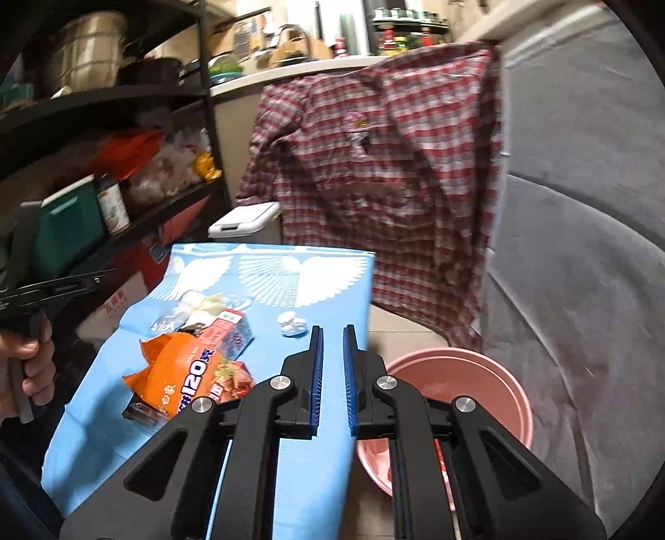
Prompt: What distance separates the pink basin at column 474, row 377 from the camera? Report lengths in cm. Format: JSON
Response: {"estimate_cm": 33.9}

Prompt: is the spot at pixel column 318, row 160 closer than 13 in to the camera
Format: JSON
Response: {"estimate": false}

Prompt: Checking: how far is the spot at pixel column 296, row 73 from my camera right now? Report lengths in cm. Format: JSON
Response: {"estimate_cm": 64.1}

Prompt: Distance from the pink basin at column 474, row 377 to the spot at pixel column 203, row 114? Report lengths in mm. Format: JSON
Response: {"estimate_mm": 1112}

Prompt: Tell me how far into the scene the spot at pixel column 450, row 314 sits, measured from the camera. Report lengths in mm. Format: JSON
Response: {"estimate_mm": 673}

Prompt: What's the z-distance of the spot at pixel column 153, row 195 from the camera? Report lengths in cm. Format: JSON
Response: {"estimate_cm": 60.8}

